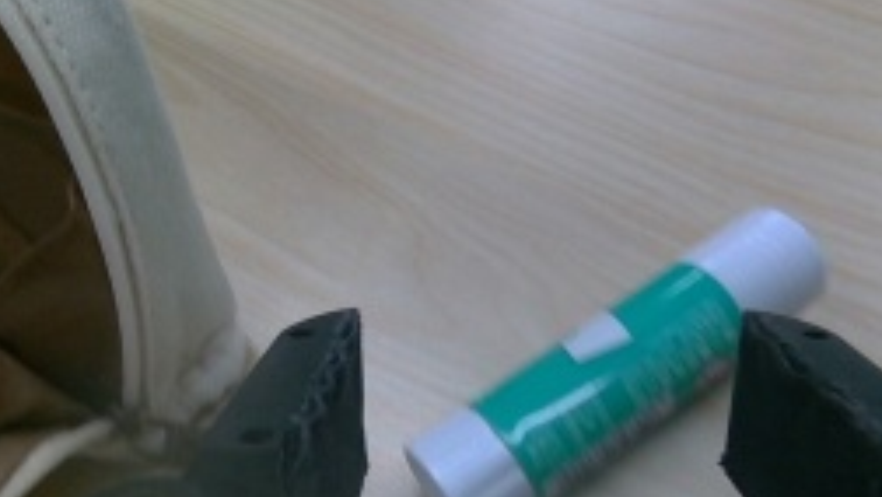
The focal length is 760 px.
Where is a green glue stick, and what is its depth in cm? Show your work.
Position in the image: (505, 453)
Edge pixels: (588, 323), (657, 420)
Apparent span = sqrt((657 - 588)^2 + (420 - 323)^2) = 119 px
Physical span: about 2.4 cm
Distance = focal length * physical span / apparent span = 760 * 2.4 / 119 = 15.3 cm
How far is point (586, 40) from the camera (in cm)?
24.3
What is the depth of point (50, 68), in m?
0.105
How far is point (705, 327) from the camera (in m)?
0.155
